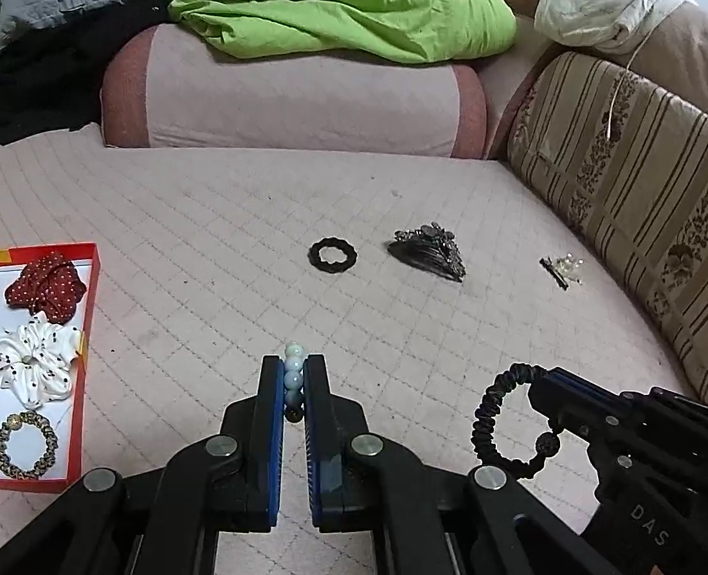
Query: Which one is closer up, point (285, 73) or point (319, 400)? Answer in a sentence.
Result: The nearer to the camera, of point (285, 73) and point (319, 400), is point (319, 400).
Query: Which one is closer up, point (429, 414) or point (368, 246)? Answer in a sentence.
Result: The nearer to the camera, of point (429, 414) and point (368, 246), is point (429, 414).
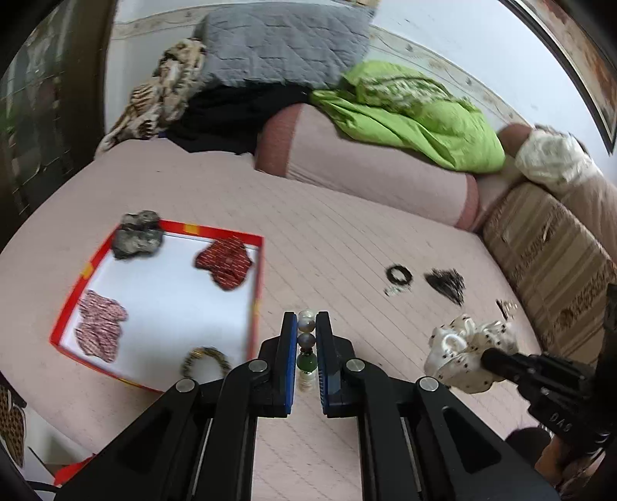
Query: Which one is closer up, point (347, 437) or point (485, 274)? Answer in a sentence.
Result: The nearer to the camera, of point (347, 437) and point (485, 274), is point (347, 437).
Query: Which one is closer up, point (451, 178) or point (230, 64)? Answer in a sentence.
Result: The nearer to the camera, of point (451, 178) and point (230, 64), is point (230, 64).
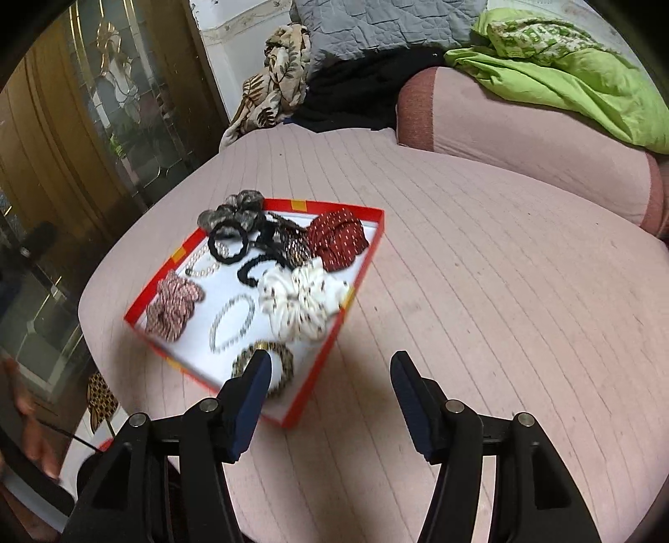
Query: Which one is closer up, point (390, 454) or point (245, 161)? Answer in a sentence.
Result: The nearer to the camera, of point (390, 454) and point (245, 161), is point (390, 454).
Query: Which one is closer up, point (471, 211) or point (259, 458)? Answer in a sentence.
Result: The nearer to the camera, of point (471, 211) and point (259, 458), is point (259, 458).
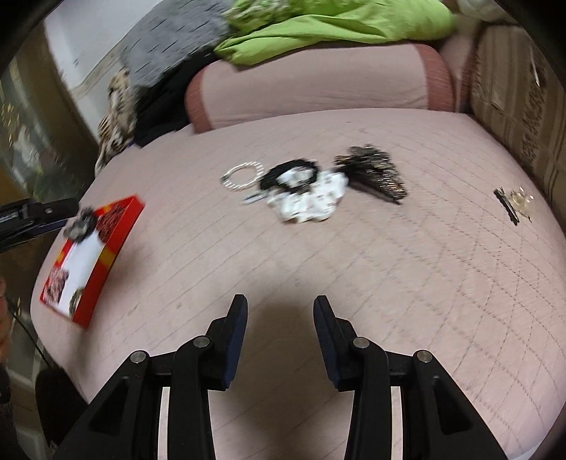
Query: Which one is closer up, point (125, 130) or point (226, 357)? Answer in a sentence.
Result: The nearer to the camera, of point (125, 130) and point (226, 357), is point (226, 357).
Query: Which one is closer up, point (240, 61) or point (226, 195)? Answer in a sentence.
Result: The nearer to the camera, of point (240, 61) and point (226, 195), is point (226, 195).
